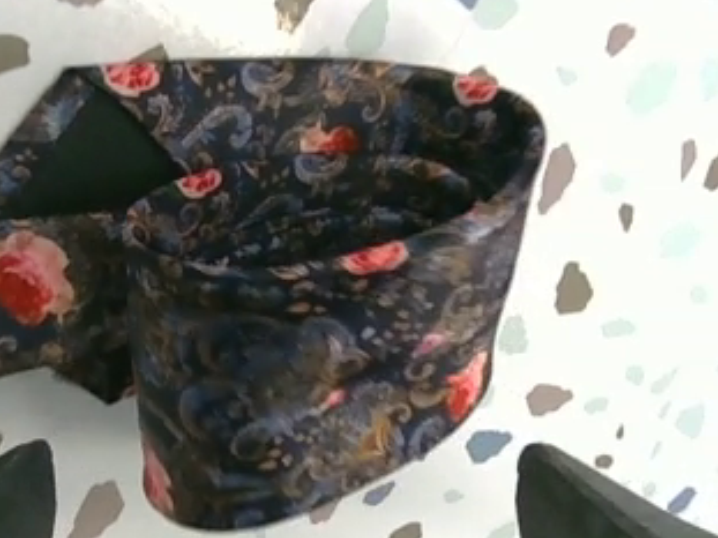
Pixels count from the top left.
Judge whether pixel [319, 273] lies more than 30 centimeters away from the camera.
No.
